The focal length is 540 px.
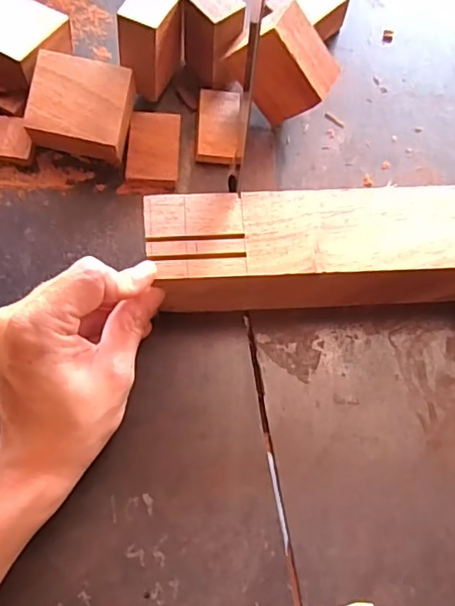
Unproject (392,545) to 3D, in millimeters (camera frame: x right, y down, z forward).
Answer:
(100, 147, 310)

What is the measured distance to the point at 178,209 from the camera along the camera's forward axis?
0.326 meters

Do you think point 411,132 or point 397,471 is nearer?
point 397,471

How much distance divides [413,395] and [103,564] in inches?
8.66

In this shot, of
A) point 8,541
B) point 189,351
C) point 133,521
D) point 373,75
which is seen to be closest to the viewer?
point 8,541

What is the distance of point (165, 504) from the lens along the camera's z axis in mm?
311

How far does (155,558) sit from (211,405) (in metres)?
0.097

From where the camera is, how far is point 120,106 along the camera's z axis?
1.243ft

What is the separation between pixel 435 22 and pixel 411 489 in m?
0.368

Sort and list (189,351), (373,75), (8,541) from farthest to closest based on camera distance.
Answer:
(373,75)
(189,351)
(8,541)

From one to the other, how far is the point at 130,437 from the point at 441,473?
0.196m

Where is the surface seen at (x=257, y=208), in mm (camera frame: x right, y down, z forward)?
(17, -54, 327)

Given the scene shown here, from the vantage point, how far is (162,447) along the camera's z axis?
0.322 m

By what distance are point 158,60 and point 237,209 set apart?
133mm

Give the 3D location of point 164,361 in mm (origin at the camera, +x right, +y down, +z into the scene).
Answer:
(-41, 39, 343)

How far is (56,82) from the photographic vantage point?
0.378 m

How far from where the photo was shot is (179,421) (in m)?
0.328

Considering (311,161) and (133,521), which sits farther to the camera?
(311,161)

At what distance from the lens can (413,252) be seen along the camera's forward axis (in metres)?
0.321

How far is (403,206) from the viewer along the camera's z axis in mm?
333

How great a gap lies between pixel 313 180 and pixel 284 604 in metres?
0.284

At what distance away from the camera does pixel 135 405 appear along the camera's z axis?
33.0cm

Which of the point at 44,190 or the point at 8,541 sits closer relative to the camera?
the point at 8,541
